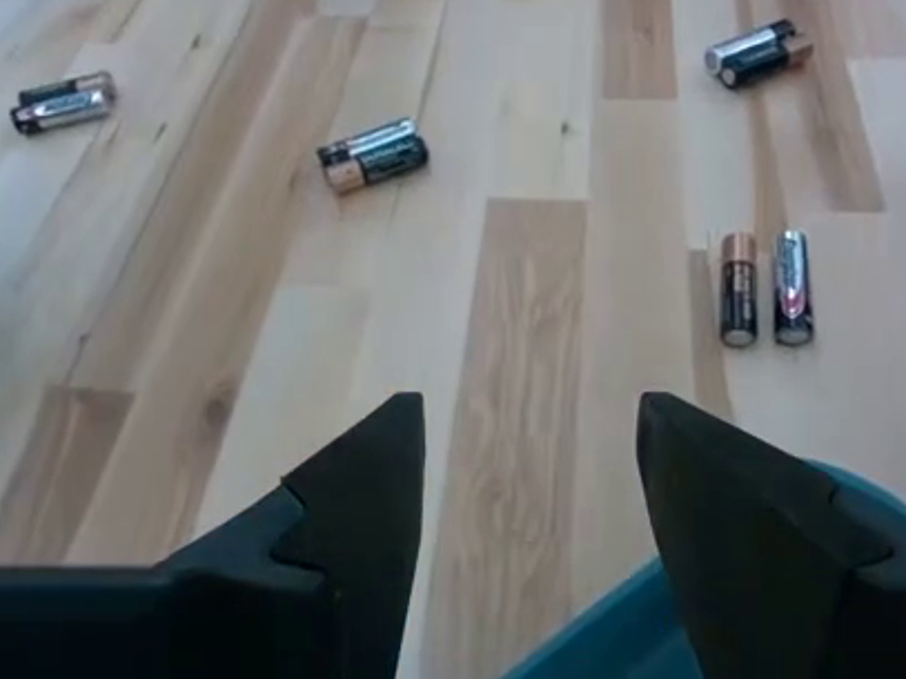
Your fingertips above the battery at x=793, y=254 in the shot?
No.

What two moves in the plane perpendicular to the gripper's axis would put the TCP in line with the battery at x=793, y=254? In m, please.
Aligning the claw with the battery at x=793, y=254 in the tool frame takes 0.124m right and 0.023m down.

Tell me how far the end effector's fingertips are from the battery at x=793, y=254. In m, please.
Measured at the fingertips, my distance to the battery at x=793, y=254 is 0.226m.

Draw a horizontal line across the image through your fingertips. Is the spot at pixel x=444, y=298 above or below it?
In the image, the spot at pixel x=444, y=298 is above the fingertips.

